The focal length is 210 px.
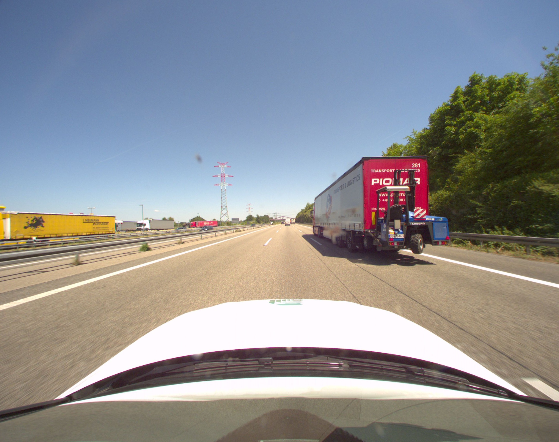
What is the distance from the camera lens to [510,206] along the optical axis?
11.7m

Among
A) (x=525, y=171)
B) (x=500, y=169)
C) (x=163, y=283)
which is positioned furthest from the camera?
(x=500, y=169)

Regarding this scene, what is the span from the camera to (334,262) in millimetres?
7693

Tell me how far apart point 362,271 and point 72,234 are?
38.3 meters

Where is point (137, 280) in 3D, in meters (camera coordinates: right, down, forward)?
(-3.90, 1.61, 5.61)

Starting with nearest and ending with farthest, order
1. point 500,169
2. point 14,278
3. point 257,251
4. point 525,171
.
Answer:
1. point 14,278
2. point 257,251
3. point 525,171
4. point 500,169

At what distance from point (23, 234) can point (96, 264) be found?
26.0 m

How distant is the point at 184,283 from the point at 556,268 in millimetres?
10688

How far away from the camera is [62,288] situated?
499 cm

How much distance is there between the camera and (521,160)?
12.3 m

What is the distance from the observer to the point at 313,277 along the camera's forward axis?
5.74 meters

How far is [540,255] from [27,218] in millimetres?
42014

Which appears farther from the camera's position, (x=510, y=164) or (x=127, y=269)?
(x=510, y=164)

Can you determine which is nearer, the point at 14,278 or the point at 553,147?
the point at 14,278

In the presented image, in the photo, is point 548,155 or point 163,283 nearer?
point 163,283

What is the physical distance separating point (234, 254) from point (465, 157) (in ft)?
59.0

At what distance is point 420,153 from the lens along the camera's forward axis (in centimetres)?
721

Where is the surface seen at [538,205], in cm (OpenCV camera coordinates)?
(1274, -71, 1044)

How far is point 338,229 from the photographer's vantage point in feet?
40.5

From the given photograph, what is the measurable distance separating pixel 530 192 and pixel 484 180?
377 cm

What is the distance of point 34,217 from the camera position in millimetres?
24248

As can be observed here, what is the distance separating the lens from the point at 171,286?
5130 mm

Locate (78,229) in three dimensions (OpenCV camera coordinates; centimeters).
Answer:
(-2876, 138, 2935)
